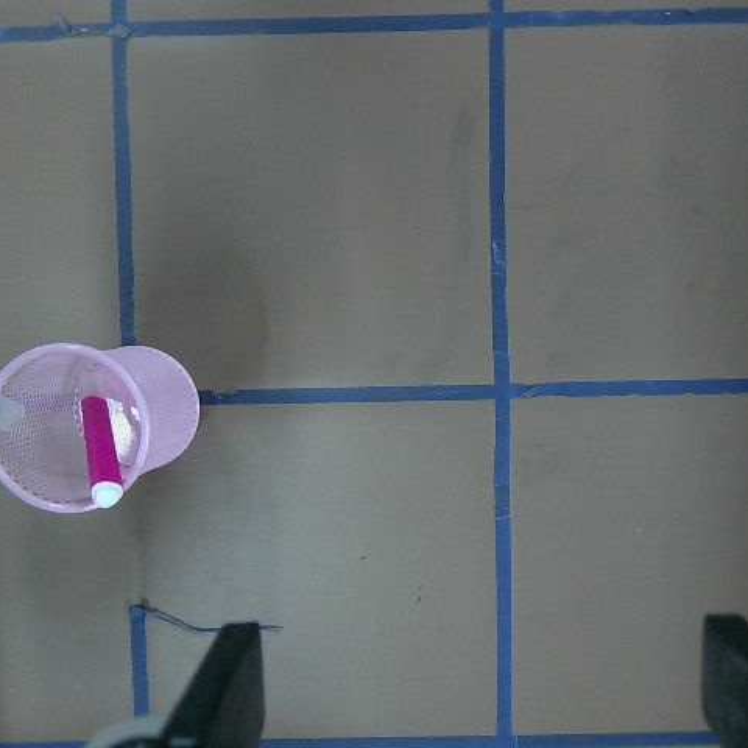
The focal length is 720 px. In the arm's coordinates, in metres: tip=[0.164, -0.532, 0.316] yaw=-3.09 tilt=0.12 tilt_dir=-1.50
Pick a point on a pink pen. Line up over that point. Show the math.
Pink pen: at (100, 448)
Spot straight below the gripper: (446, 464)
Offset right in the picture ≈ -0.192 m
Offset up in the picture ≈ 0.023 m
Picture right, in the arm's axes = (cos(yaw), sin(yaw)) = (cos(-3.09), sin(-3.09)) = (-0.999, -0.052)
Picture up, in the arm's axes = (-sin(yaw), cos(yaw)) = (0.052, -0.999)
Move = offset right × picture right + offset up × picture up = -0.192 × (-0.999, -0.052) + 0.023 × (0.052, -0.999) = (0.193, -0.013) m
New position = tip + move = (0.164, -0.532) + (0.193, -0.013) = (0.357, -0.545) m
Length of the move = √(0.193² + (-0.013)²) = 0.193 m
Lined up before moving (within 0.02 m)? 0.193 ≥ 0.02, so no
